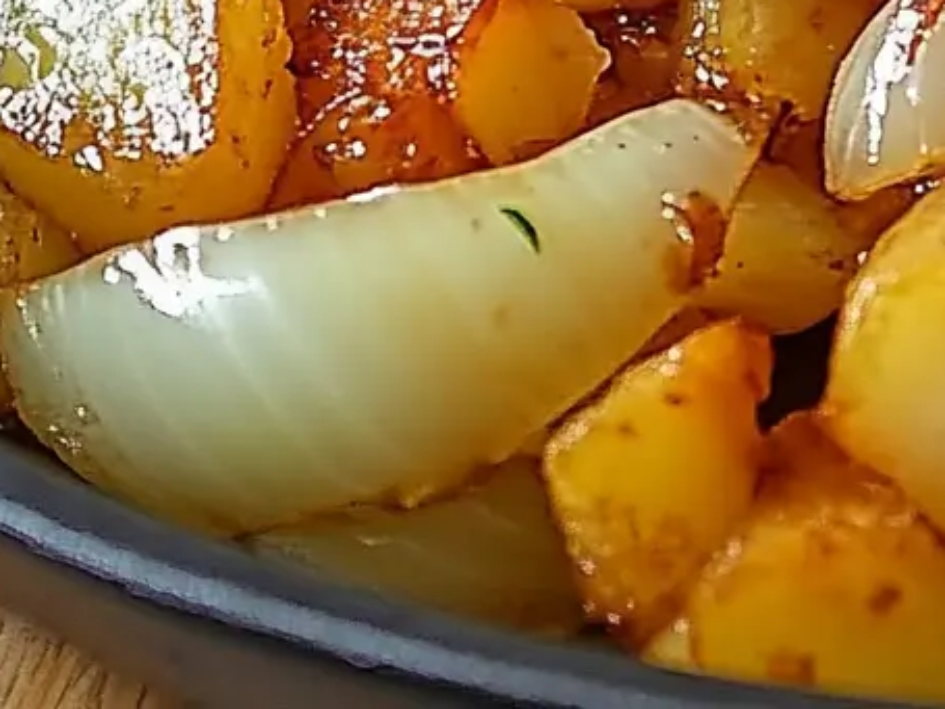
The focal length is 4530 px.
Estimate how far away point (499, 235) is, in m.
0.365
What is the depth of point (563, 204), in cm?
36.7
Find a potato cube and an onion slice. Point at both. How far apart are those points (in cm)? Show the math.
Potato cube: pixel (125, 36), depth: about 38.1 cm
Onion slice: pixel (368, 329), depth: about 36.1 cm
Offset in the image plane: about 3.2 cm
Depth offset = 38.1 - 36.1 = 2.0 cm
Straight-line distance = sqrt(offset in the image plane^2 + depth offset^2) = sqrt(3.2^2 + 2.0^2) = 3.8 cm
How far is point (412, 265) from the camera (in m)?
0.363
